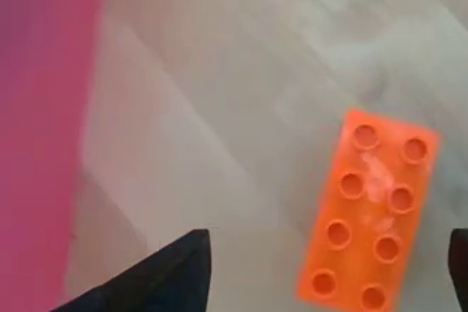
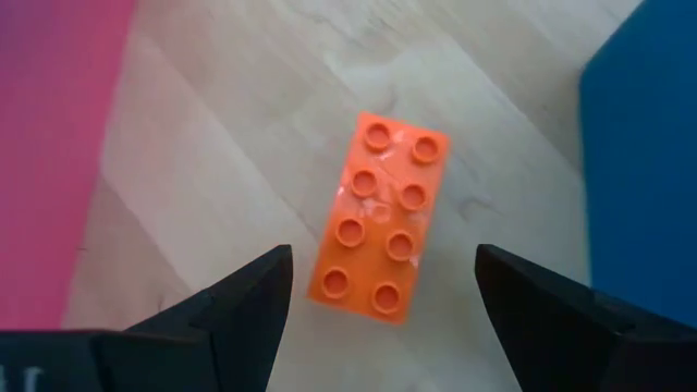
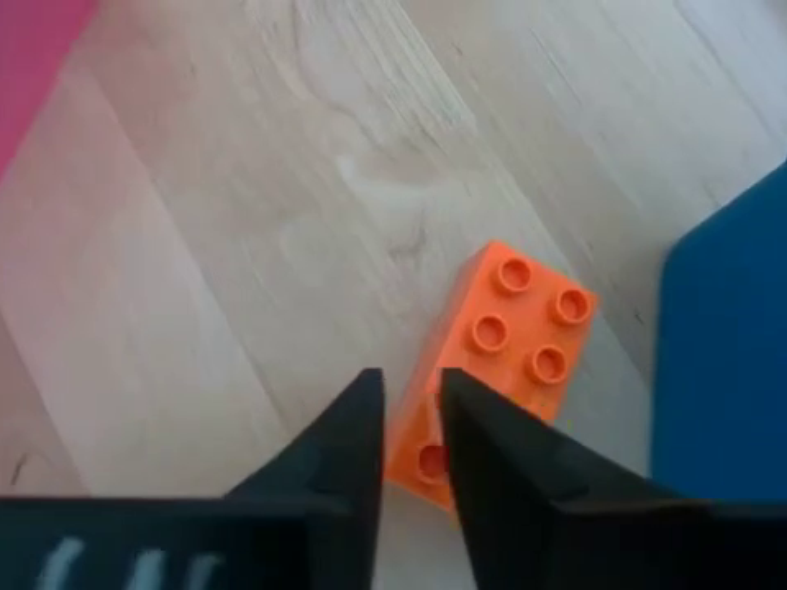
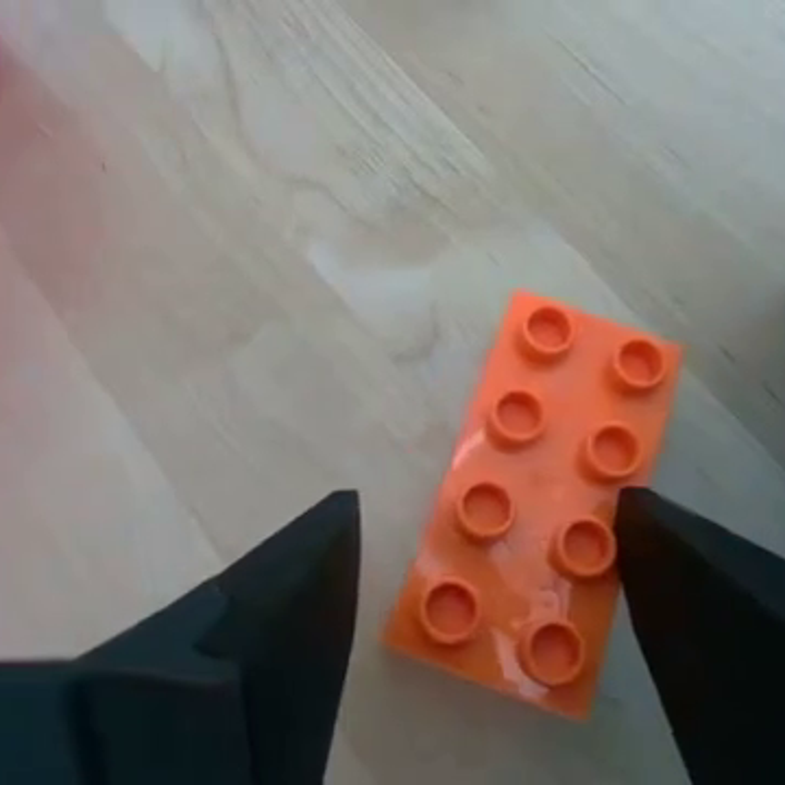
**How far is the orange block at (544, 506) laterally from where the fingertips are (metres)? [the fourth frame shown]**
0.008 metres right.

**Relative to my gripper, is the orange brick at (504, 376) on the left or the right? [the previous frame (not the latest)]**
Right.

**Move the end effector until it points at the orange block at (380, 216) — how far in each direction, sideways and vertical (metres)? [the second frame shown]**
0.001 metres left; 0.012 metres up.

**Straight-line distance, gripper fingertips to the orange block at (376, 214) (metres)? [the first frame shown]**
Approx. 0.040 metres.

